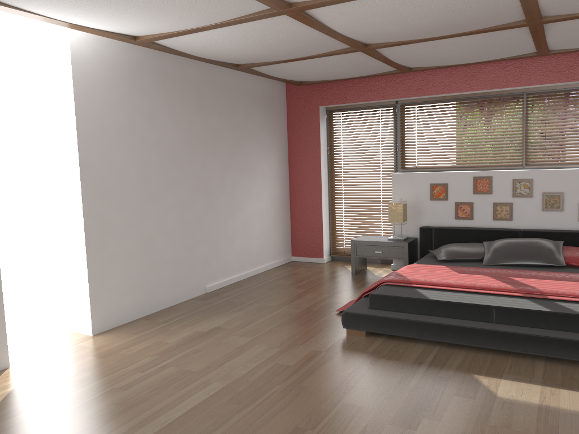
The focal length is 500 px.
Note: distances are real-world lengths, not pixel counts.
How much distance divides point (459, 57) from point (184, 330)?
3.60 metres

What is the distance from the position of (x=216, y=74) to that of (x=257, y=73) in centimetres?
45

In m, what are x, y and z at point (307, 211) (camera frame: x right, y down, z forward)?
(0.24, -0.07, 6.87)

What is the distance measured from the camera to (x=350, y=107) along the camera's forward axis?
6574 mm

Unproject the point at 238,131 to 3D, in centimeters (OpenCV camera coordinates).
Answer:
(-59, -100, 589)

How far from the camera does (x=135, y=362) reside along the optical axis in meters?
3.53

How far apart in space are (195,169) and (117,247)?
1271 millimetres

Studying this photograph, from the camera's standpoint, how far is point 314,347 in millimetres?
3705

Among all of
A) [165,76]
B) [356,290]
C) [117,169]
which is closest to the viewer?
[117,169]

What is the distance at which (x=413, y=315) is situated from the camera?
3782 millimetres

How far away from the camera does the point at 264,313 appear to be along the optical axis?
458 cm

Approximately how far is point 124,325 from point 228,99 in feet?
8.99

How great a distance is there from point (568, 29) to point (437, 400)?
318cm

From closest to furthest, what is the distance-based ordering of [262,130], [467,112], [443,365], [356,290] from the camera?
[443,365] → [356,290] → [467,112] → [262,130]

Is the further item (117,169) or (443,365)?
(117,169)

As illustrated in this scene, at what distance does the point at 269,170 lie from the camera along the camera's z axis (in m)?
6.51

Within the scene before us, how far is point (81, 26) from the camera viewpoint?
11.5 ft

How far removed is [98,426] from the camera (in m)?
2.66

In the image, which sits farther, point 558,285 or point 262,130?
point 262,130

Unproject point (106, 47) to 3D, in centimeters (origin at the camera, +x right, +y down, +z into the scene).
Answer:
(-153, -142, 420)

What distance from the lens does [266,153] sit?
6.44 meters

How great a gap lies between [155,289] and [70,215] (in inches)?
42.7

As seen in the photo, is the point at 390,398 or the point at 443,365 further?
the point at 443,365
